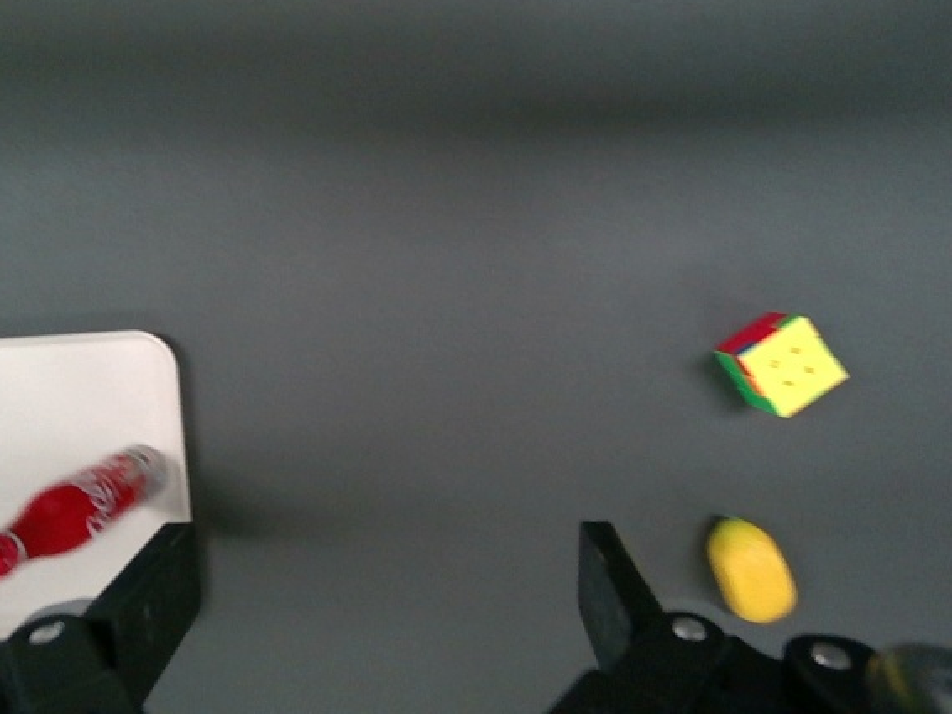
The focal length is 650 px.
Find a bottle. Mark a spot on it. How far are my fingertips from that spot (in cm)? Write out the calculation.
Where the fingertips would meet: pixel (382, 533), depth ≈ 15.5 cm
Bottle: pixel (76, 508), depth ≈ 44.8 cm
Ahead = object depth - fingertip depth = 44.8 - 15.5 = 29.3 cm
Right of the fingertips ≈ -23.2 cm
Down from the fingertips ≈ 8.4 cm
Distance = √(ahead² + right² + down²) = √(29.3² + (-23.2)² + 8.4²) = 38.3 cm
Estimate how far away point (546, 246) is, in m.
0.54
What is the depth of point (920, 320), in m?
0.53
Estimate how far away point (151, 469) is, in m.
0.55
